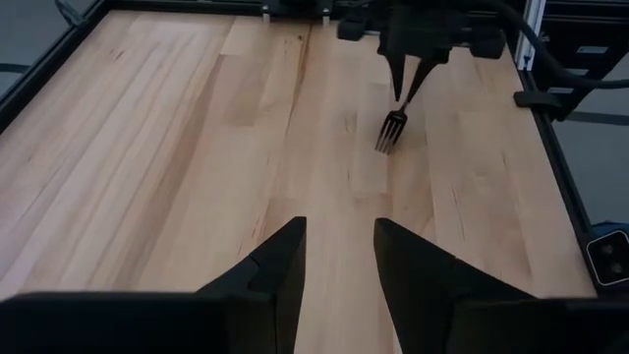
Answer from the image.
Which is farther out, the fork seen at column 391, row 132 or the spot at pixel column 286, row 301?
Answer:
The fork seen at column 391, row 132.
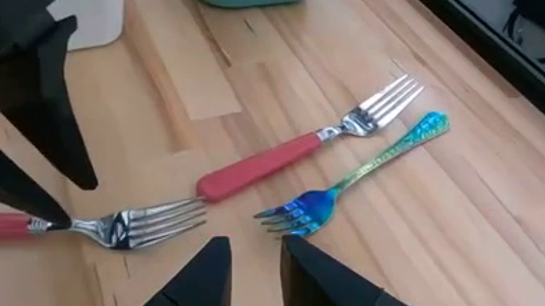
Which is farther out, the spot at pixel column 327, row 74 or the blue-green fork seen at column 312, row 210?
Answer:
The spot at pixel column 327, row 74.
